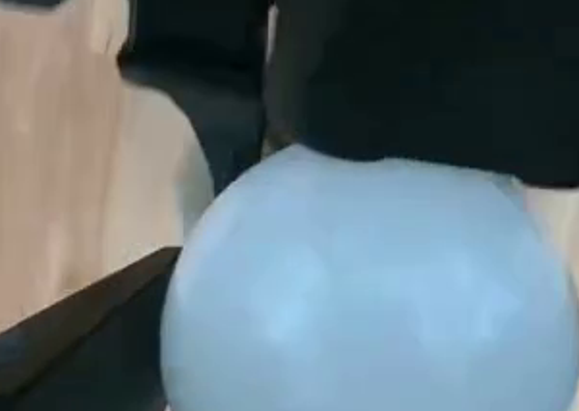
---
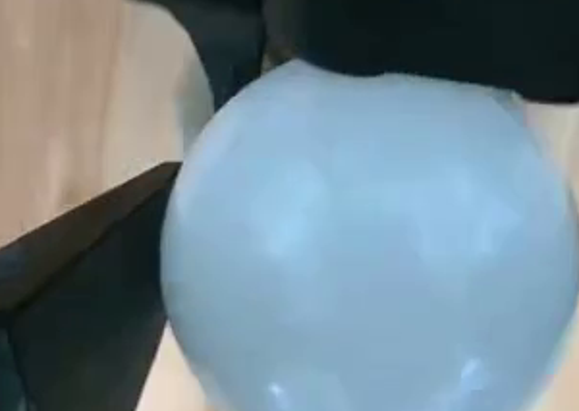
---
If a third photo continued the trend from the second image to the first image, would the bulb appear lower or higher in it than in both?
lower
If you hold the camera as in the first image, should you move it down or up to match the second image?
down
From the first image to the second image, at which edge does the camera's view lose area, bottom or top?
top
